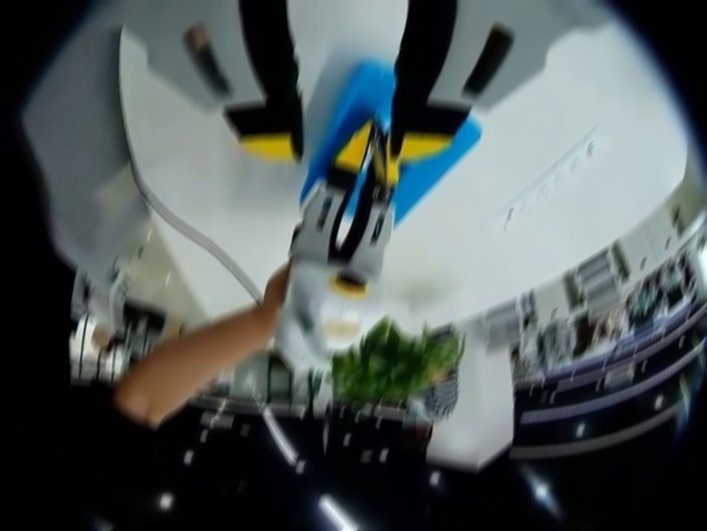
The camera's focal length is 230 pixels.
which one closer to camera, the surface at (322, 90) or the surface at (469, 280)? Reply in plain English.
Depth-wise, of the surface at (322, 90) and the surface at (469, 280), the nearer is the surface at (322, 90).
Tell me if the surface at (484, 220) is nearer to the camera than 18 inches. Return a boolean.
True
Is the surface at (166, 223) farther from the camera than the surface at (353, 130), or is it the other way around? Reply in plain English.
Of the surface at (166, 223) and the surface at (353, 130), the more remote from the camera is the surface at (166, 223).
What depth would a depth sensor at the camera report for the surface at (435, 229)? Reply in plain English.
The estimated depth of the surface at (435, 229) from the camera is 15.1 inches.
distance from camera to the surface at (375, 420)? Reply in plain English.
Along the camera's viewing axis, the surface at (375, 420) is 178.1 inches out.
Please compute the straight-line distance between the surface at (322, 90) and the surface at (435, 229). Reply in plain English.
The vector from the surface at (322, 90) to the surface at (435, 229) has a length of 11.4 inches.
